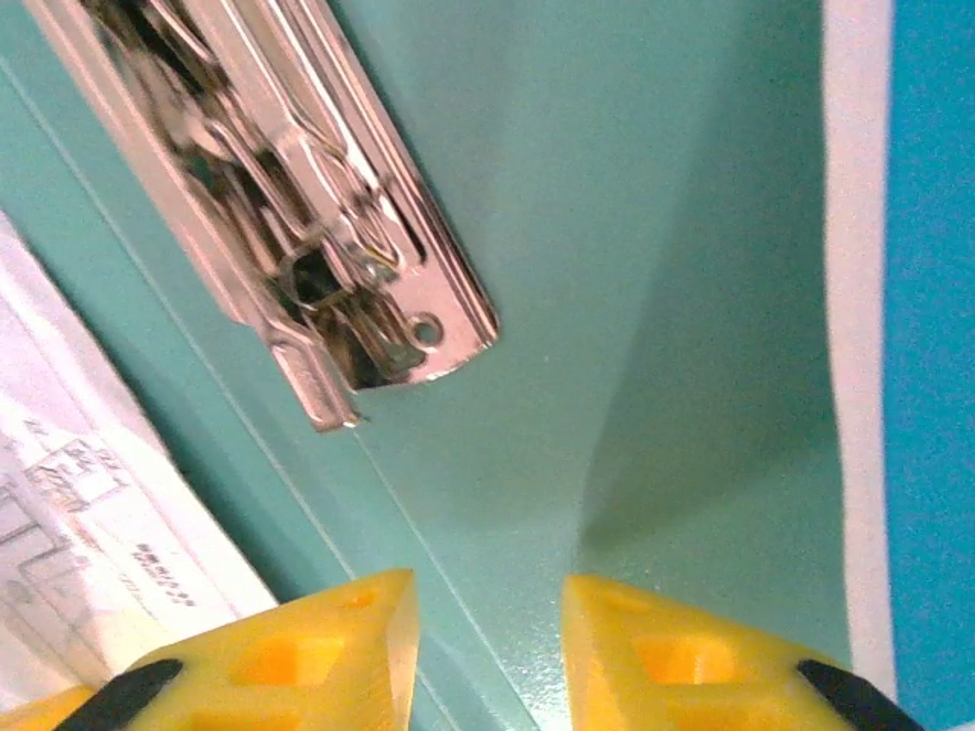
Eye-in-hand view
(1) Figure out the three-component gripper-frame offset to the metal clip at (x=306, y=198).
Solution: 2.4 centimeters left; 6.0 centimeters up; 0.9 centimeters forward
(2) I want to know how far the brighter blue strip at (x=930, y=303) is from the camera.
Solution: 6.1 centimeters
(3) Left or right: where is the brighter blue strip at (x=930, y=303) relative to the jaws?
Solution: right
